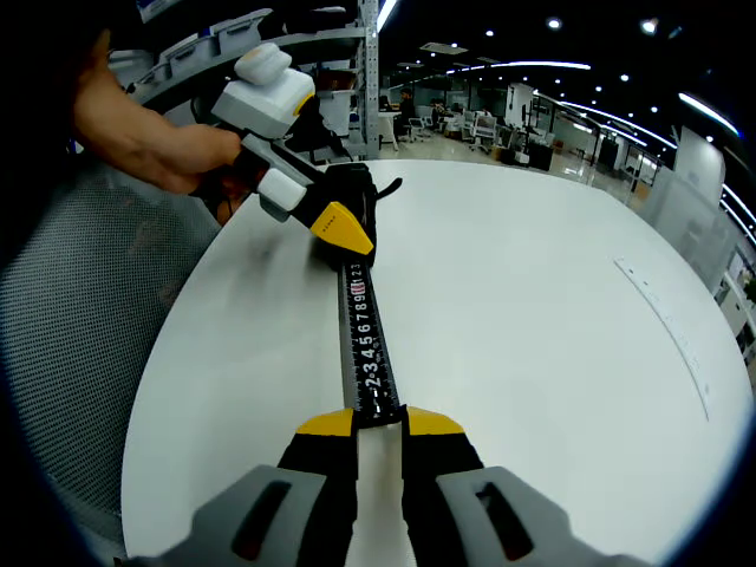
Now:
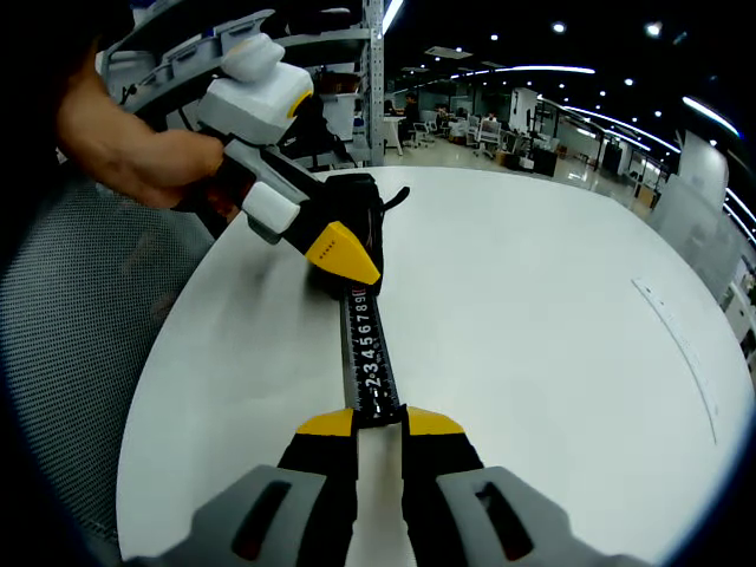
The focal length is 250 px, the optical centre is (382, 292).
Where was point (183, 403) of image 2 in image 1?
[194, 368]
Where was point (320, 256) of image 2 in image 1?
[323, 229]
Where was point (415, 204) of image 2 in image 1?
[409, 195]
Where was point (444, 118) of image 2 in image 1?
[441, 113]
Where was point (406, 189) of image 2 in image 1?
[399, 180]
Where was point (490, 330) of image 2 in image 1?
[474, 298]
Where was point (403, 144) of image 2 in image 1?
[399, 139]
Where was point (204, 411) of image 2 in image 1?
[215, 373]
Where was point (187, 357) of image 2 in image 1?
[198, 328]
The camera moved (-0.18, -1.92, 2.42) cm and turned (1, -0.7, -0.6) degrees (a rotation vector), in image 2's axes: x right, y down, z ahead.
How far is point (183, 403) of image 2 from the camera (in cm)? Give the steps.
Match in image 1: (194, 368)
Lens distortion: too large to triangulate
Depth by eye: about 12.3 cm
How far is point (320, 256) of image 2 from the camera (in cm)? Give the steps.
Match in image 1: (323, 229)
Lens distortion: small
Corrected for the turn = (323, 229) rotated by (-1, 0.7, 0.6) degrees = (327, 233)
Parallax in y = 233 - 256 = -23 px
Pixels from centre = 233 - 292 = -59 px
Depth = (focal length * move down - pixels from centre * move ahead) / parallax = (250 * (-1.92) - (-59) * 2.42) / (-23) = (-480 - (-142.78)) / (-23) = -337.22 / (-23) = 14.7 cm
